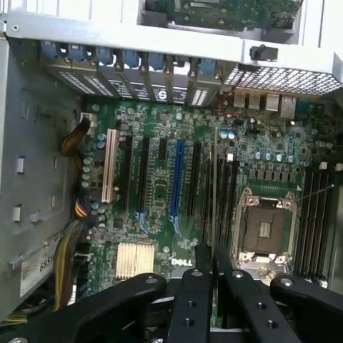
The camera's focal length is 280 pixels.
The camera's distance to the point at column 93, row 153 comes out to 34.8 cm.
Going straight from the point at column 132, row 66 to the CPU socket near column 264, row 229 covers 25.1 cm.
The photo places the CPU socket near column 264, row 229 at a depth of 35.2 cm.
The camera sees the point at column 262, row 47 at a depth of 19.2 cm.
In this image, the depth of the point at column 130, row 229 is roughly 35.3 cm.
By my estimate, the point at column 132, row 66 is 23.0 cm from the camera.
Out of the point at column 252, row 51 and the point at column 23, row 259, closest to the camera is the point at column 252, row 51.
